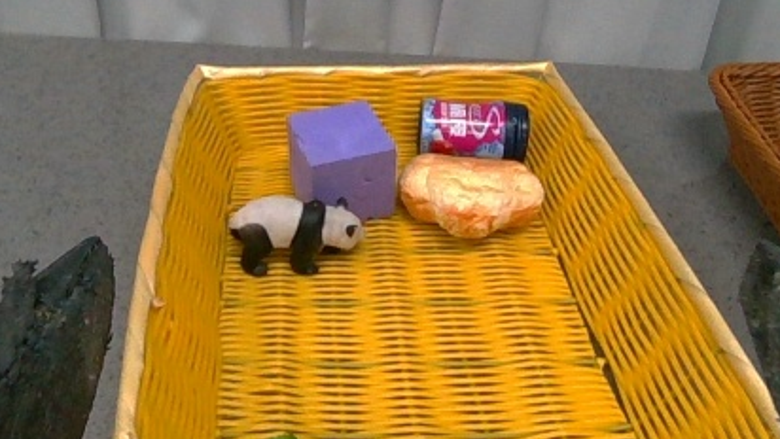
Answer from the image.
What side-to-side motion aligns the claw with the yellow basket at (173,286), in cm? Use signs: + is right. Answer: -10.2
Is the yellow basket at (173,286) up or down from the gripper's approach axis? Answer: down
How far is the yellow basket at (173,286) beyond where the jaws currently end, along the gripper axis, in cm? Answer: 22.0
